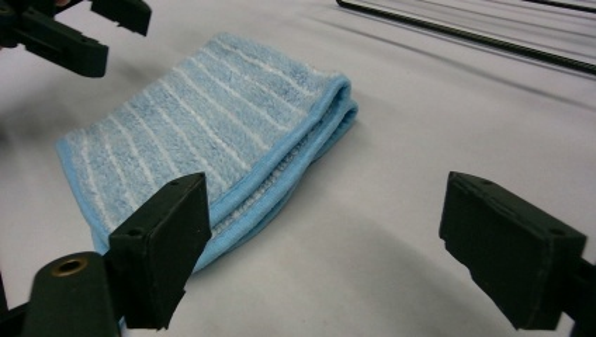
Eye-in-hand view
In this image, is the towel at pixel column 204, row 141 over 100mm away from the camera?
yes
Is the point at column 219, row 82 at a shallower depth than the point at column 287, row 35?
yes
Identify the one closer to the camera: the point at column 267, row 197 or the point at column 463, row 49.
the point at column 267, row 197
